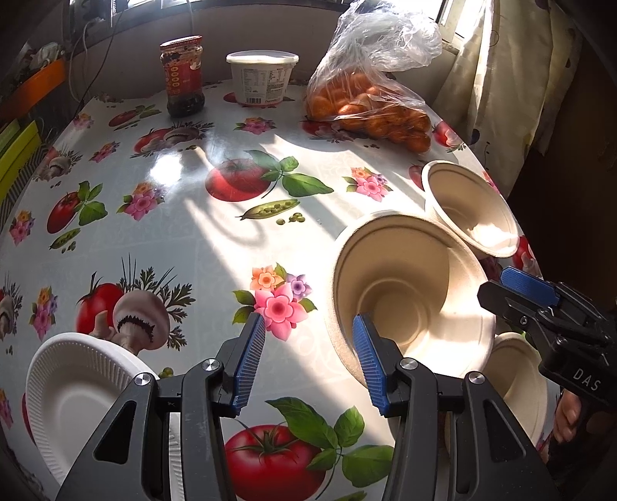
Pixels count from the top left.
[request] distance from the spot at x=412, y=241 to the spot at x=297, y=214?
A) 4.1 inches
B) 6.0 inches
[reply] A) 4.1 inches
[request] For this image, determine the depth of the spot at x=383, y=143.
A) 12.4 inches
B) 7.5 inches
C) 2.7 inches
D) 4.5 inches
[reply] A) 12.4 inches
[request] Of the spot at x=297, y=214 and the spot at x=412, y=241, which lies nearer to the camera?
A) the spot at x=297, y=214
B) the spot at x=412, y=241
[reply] B) the spot at x=412, y=241
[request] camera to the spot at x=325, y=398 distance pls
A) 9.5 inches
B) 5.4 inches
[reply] B) 5.4 inches
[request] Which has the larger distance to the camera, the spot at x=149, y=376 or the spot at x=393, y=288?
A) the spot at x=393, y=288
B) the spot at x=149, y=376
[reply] A) the spot at x=393, y=288
